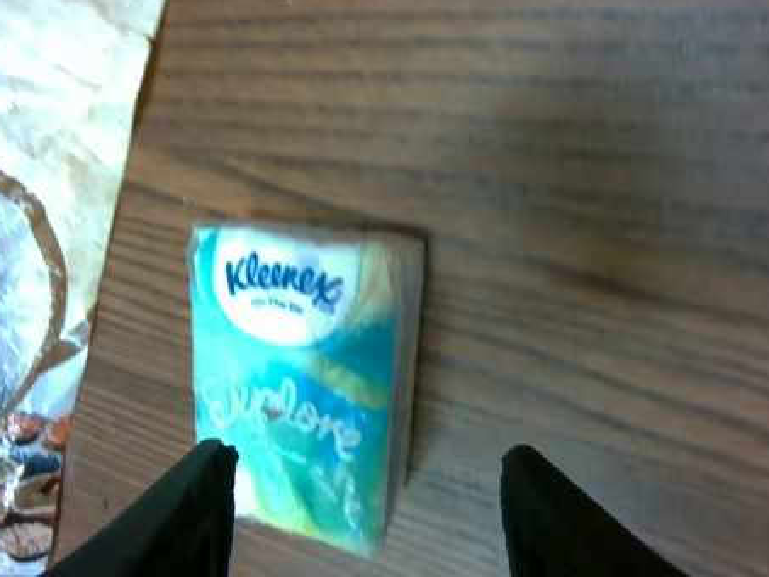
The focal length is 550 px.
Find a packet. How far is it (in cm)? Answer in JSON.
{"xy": [306, 294], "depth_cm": 11.9}
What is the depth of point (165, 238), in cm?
16.4
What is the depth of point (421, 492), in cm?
15.1
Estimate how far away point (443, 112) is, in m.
0.13
